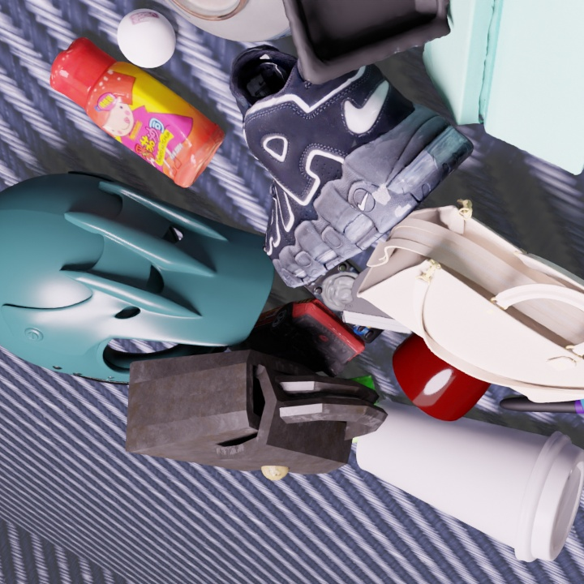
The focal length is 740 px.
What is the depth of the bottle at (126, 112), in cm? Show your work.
Opposite edges: (60, 52), (210, 163)
Real span ≈ 14.8 cm
Apparent span = √((210 − 60)² + (163 − 52)²) = 187 px
Distance from the camera = focal length × real span / apparent span = 740 × 14.8 / 187 = 58.6 cm
